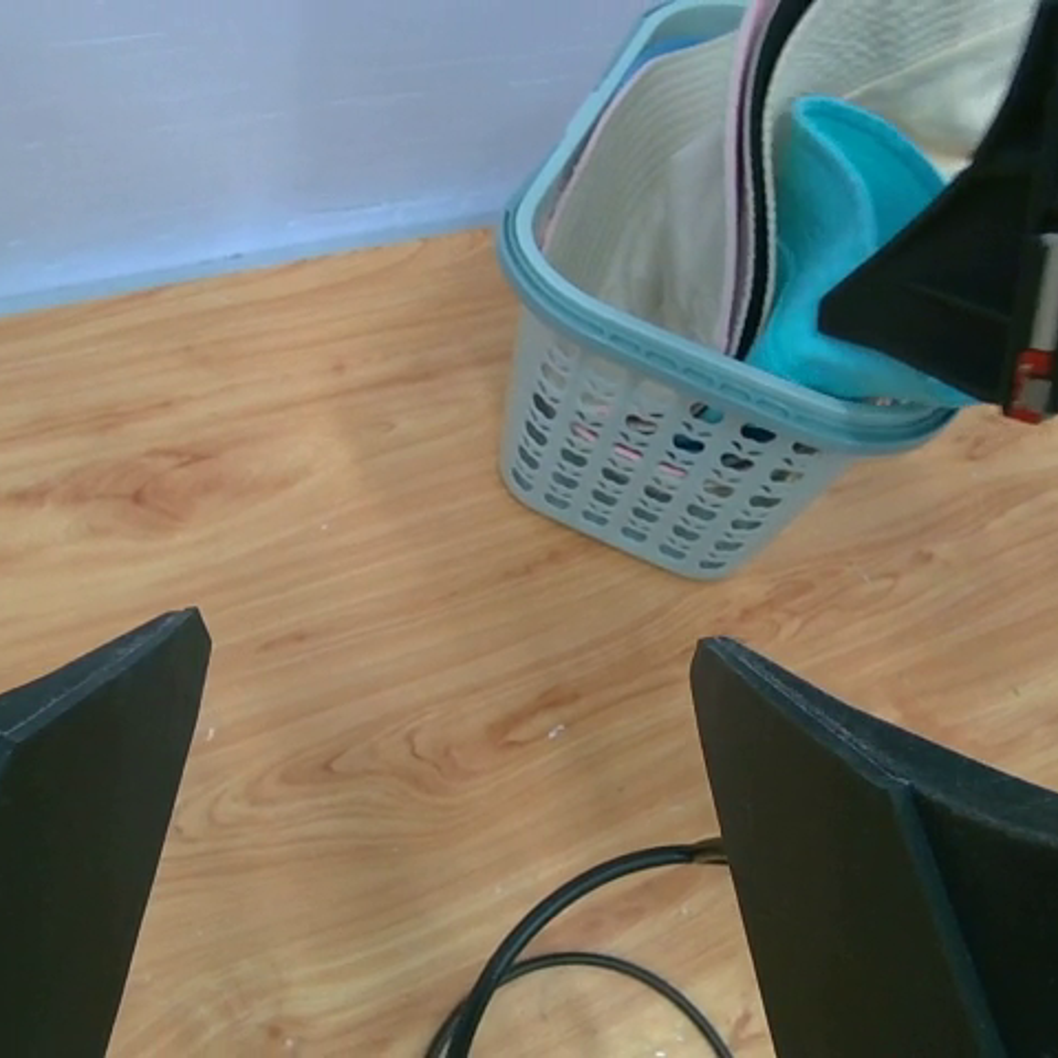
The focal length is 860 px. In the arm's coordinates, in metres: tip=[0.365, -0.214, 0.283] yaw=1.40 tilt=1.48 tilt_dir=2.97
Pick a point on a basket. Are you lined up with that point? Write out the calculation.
Basket: at (646, 439)
Spot straight below the gripper: (382, 929)
Error right in the image ≈ 0.098 m
Error up in the image ≈ 0.184 m
Image right, in the arm's axes = (cos(yaw), sin(yaw)) = (cos(1.40), sin(1.40)) = (0.170, 0.985)
Image up, in the arm's axes = (-sin(yaw), cos(yaw)) = (-0.985, 0.170)
Move = error right × image right + error up × image up = 0.098 × (0.170, 0.985) + 0.184 × (-0.985, 0.170) = (-0.165, 0.128) m
Goal = tip + move = (0.365, -0.214) + (-0.165, 0.128) = (0.200, -0.086) m
Distance to move = √((-0.165)² + 0.128²) = 0.209 m
Lined up (within 0.02 m)? 0.209 ≥ 0.02, so no
